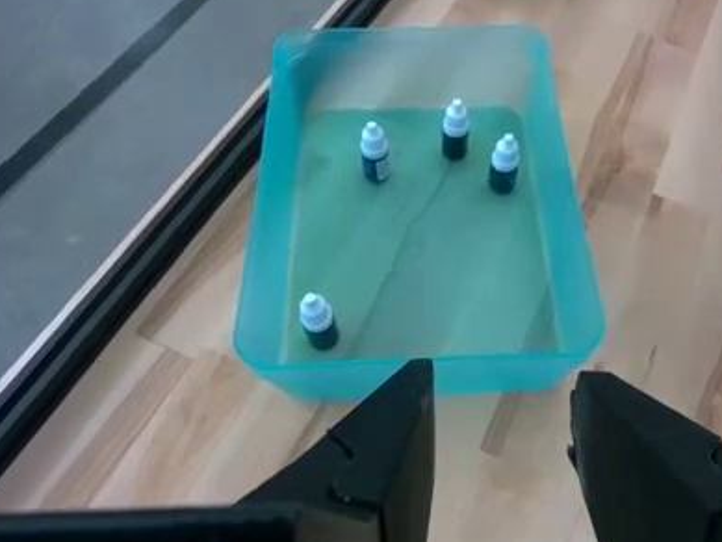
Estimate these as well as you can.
**Work out how far pixel (277, 28) is from the camera's viewpoint. Round it.**
1.90 metres.

**For this image, determine the depth of pixel (349, 145). Round it.**
0.46 metres.

**Ranking pixel (216, 186) and pixel (496, 438) by distance from the camera, which comes out farther?**
Pixel (216, 186).

**Depth estimate for pixel (531, 186), please. Round it.**
0.42 metres.

**Checking: how far is the tray at (283, 346) from my camera right now? Round it.**
0.37 metres.

**Compare the depth of pixel (390, 342) and pixel (442, 130); which is closer to the camera?**
Pixel (390, 342).

